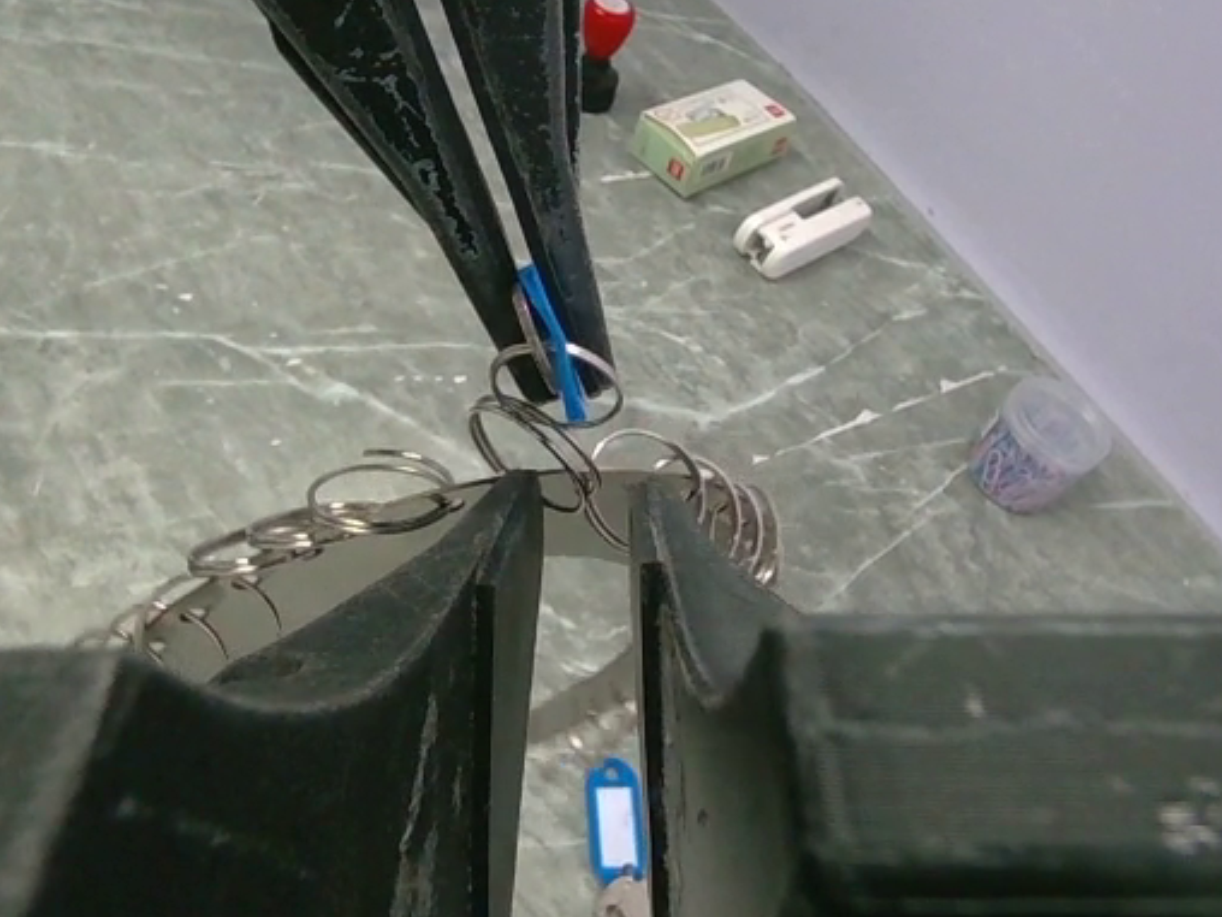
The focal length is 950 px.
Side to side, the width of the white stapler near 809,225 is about 0.043 metres.
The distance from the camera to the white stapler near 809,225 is 0.611 metres.
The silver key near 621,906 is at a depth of 0.354 metres.
